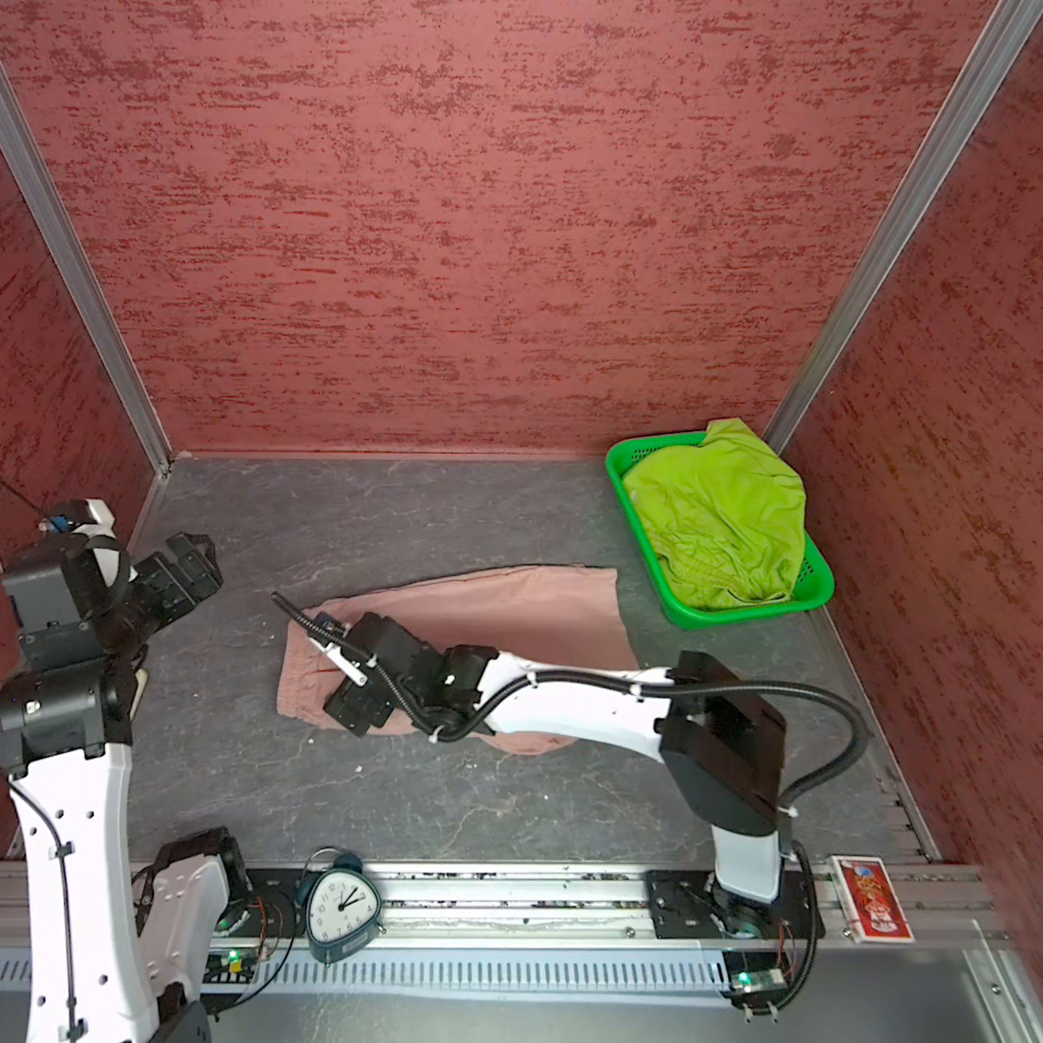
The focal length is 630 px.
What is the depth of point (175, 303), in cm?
101.3
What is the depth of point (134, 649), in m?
0.543
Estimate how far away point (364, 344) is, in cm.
107.1
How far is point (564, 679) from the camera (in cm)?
55.3
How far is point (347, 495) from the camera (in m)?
1.181
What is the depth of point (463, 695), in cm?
59.5
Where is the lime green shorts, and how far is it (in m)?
(714, 514), 1.088 m
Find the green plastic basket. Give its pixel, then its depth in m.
(623, 457), 1.130 m
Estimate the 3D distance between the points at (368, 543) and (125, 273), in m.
0.572
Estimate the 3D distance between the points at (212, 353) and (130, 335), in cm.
13.1
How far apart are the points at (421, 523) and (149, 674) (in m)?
0.499
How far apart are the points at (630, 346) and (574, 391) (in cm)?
12.5
